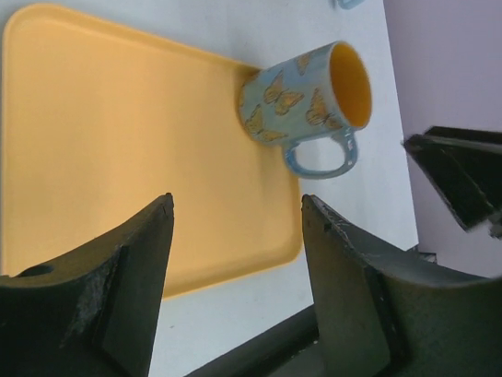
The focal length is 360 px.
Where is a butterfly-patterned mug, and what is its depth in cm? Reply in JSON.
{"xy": [312, 96], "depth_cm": 31.9}
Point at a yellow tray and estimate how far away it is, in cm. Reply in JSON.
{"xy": [120, 116], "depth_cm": 29.0}
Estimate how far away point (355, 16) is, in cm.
64.7
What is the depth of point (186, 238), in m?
0.32
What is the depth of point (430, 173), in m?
0.28
